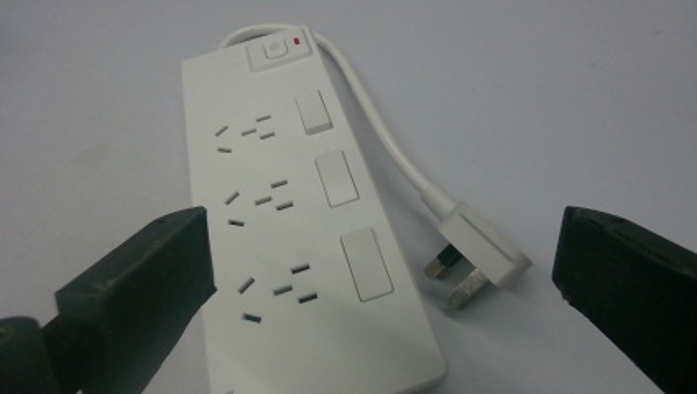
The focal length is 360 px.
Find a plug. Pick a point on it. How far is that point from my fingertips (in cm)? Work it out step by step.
Where the fingertips would meet: at (376, 217), depth ≈ 11.2 cm
Plug: at (480, 247), depth ≈ 13.8 cm
Ahead = object depth − fingertip depth = 13.8 − 11.2 = 2.6 cm
Right of the fingertips ≈ 4.2 cm
Down from the fingertips ≈ 1.3 cm
Straight-line distance = √(ahead² + right² + down²) = √(2.6² + 4.2² + 1.3²) = 5.1 cm
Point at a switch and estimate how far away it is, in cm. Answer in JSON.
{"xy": [311, 104], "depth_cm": 19.3}
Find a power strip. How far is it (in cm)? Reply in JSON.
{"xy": [318, 327], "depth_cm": 13.7}
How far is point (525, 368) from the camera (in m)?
0.144
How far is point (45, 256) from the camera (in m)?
0.194
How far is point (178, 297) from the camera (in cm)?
7.5
